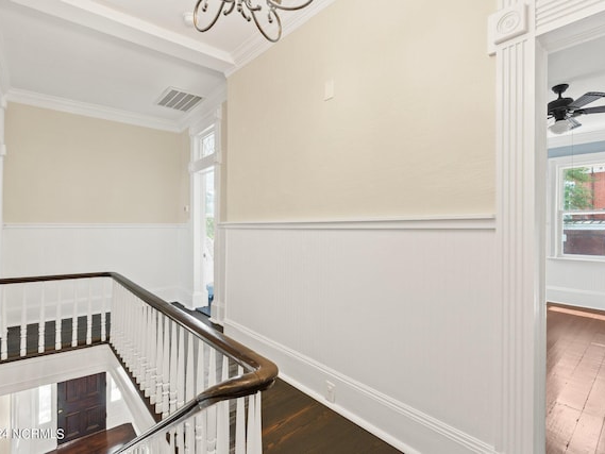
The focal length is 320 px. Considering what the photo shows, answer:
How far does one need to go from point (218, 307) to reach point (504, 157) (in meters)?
3.56

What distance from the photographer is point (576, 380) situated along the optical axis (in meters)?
2.64

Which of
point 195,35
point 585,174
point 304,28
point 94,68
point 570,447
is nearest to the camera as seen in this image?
point 570,447

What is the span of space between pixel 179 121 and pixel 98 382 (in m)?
5.14

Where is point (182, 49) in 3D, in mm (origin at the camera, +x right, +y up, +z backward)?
(-1153, 1710, -3141)

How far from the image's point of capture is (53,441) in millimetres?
5882

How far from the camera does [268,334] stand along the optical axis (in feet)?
9.72

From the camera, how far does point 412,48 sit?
6.02 feet

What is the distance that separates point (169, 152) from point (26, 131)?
6.07 feet

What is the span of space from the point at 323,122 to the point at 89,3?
7.03ft

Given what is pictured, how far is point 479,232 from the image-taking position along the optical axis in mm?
1567

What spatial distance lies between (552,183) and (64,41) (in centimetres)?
691

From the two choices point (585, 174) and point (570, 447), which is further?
point (585, 174)

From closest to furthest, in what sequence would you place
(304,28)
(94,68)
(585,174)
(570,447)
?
(570,447) < (304,28) < (94,68) < (585,174)

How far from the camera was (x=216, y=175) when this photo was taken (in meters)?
4.28

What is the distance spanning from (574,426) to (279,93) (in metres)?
3.26

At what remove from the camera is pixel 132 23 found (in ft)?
9.31

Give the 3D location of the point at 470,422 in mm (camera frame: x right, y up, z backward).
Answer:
(838, -974, -1586)

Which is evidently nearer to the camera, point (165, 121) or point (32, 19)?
point (32, 19)

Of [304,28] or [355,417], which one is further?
[304,28]

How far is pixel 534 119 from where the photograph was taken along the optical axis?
139 cm

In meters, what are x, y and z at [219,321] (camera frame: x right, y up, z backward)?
(-1.03, -1.18, -4.06)

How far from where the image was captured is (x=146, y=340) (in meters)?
2.64
